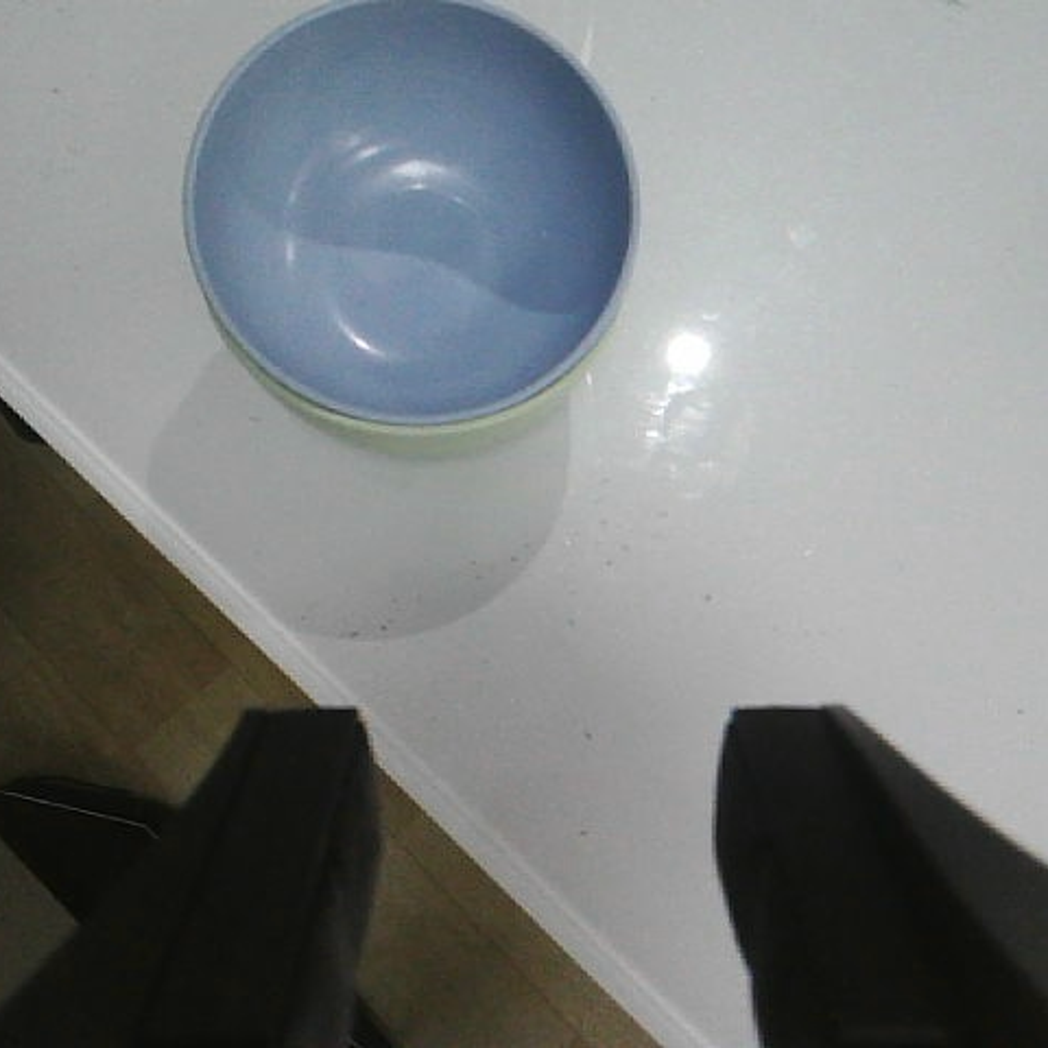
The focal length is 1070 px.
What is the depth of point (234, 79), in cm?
31.8
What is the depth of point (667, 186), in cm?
42.0
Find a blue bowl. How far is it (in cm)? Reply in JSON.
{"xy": [409, 195], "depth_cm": 37.6}
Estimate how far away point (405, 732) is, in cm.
33.2
